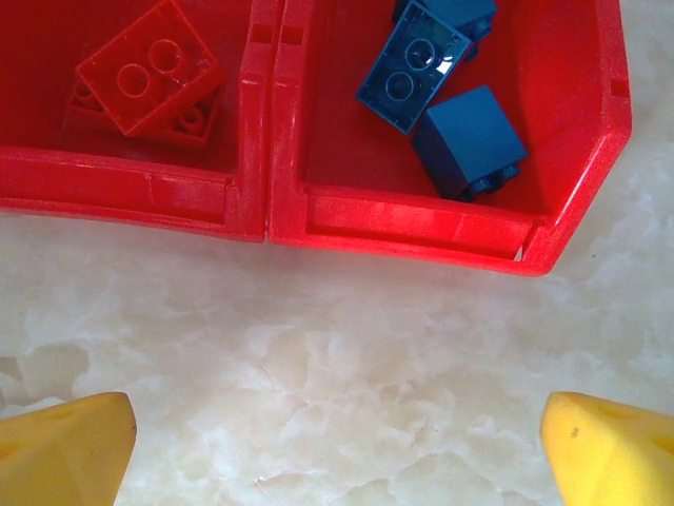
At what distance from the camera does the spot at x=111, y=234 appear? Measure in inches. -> 7.7 in.
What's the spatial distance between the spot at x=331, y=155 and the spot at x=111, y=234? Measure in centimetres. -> 11.2 cm.
